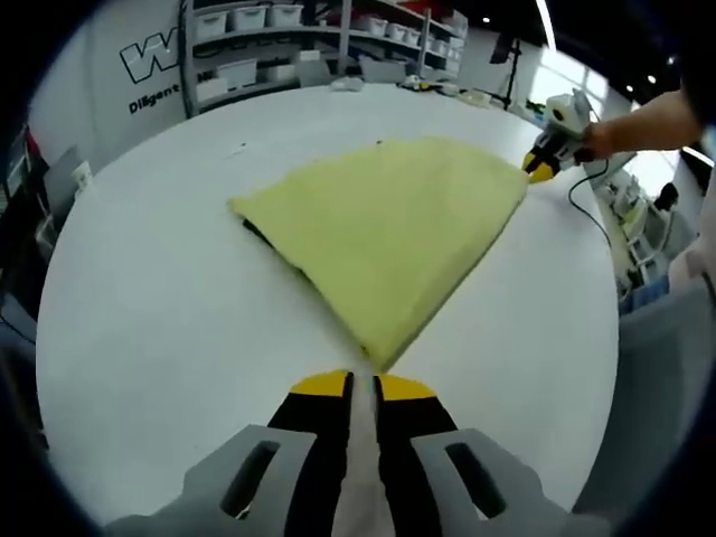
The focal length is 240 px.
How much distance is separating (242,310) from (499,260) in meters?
0.217

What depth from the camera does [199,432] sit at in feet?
0.288

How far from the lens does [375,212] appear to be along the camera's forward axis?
21.2cm

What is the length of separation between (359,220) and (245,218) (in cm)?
10.6

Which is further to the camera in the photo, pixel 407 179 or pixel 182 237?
pixel 407 179

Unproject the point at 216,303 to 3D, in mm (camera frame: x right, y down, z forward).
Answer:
(-104, 26, 145)

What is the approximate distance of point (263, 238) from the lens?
0.186 m

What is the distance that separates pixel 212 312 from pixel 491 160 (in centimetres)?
42.2

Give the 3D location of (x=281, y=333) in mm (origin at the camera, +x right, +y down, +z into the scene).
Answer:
(-50, 41, 137)

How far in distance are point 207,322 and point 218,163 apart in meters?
0.267

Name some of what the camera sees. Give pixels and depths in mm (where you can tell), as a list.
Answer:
- yellow garment [392, 229]: 197 mm
- cable [570, 197]
- round white table [145, 324]

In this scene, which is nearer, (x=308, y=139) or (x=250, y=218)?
(x=250, y=218)

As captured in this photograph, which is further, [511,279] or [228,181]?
[228,181]

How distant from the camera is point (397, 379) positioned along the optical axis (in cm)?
9.9

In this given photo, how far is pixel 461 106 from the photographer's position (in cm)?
82.6

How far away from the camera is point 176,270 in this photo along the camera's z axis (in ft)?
0.520

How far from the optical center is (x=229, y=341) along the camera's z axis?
12.9 cm

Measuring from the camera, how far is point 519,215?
25.2 cm
